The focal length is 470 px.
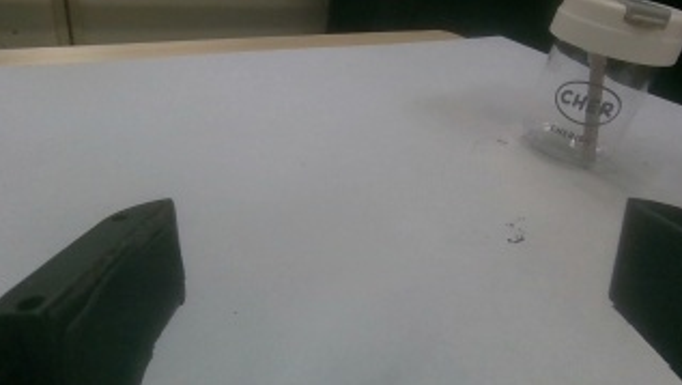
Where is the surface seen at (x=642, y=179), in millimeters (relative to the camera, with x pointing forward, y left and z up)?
(346, -228, 10)

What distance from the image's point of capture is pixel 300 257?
0.710ft

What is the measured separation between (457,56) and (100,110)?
1.310 ft

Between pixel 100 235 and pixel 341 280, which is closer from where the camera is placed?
pixel 100 235

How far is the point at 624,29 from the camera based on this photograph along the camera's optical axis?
288mm

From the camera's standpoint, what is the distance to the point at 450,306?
8.08 inches

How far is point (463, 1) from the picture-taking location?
1.033m

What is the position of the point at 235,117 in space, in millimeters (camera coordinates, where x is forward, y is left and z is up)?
(325, 73, 52)

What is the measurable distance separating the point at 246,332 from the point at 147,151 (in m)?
0.143

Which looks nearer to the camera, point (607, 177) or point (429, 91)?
point (607, 177)

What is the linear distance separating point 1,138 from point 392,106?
0.875ft

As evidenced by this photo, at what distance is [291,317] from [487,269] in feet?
0.335

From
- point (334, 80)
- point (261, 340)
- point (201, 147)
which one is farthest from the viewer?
point (334, 80)

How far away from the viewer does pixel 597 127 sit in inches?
12.91

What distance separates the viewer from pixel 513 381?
0.579ft

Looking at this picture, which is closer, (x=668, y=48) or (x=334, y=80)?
(x=668, y=48)

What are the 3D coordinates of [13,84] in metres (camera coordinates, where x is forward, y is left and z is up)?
(0.314, 0.219, 0.072)

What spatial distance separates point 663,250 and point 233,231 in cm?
18.1

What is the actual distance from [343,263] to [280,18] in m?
1.614

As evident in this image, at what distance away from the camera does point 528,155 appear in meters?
0.350

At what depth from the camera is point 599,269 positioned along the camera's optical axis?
244 millimetres

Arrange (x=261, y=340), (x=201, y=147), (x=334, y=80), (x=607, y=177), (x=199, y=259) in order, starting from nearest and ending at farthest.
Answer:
(x=261, y=340) < (x=199, y=259) < (x=201, y=147) < (x=607, y=177) < (x=334, y=80)

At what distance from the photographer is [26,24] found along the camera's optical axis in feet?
3.983
